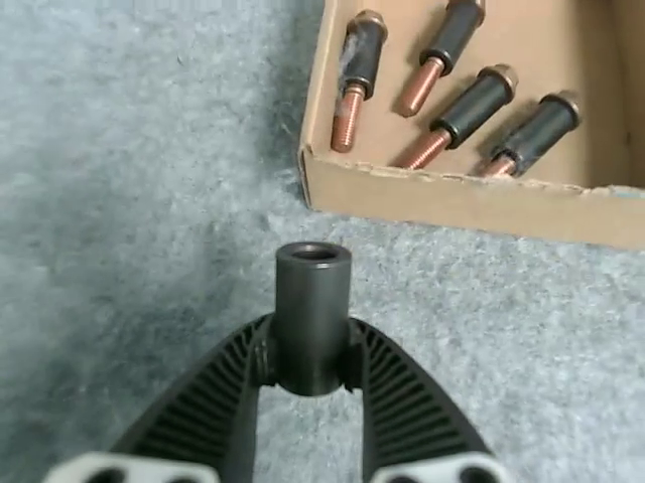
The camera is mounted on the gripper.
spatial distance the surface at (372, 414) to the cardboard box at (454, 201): 10.5cm
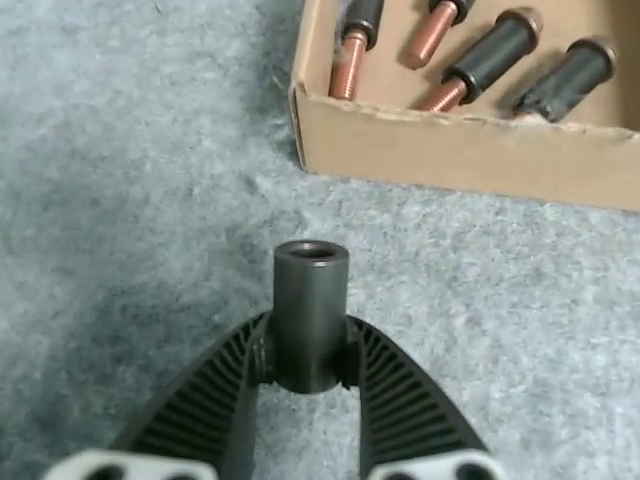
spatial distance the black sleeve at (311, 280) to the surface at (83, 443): 9.7cm
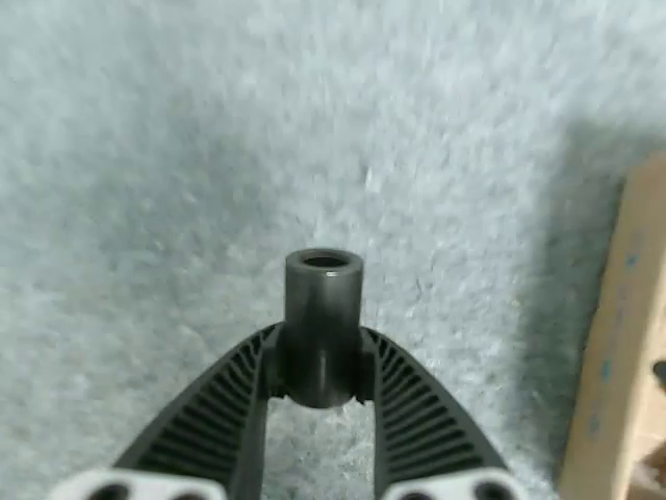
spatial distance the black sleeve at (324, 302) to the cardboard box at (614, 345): 14.4cm
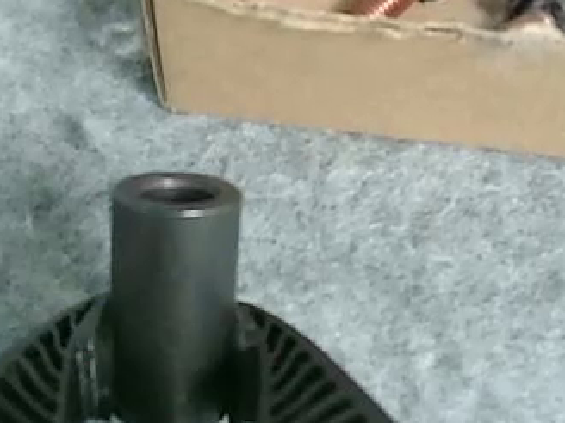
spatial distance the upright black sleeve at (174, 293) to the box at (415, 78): 7.4cm
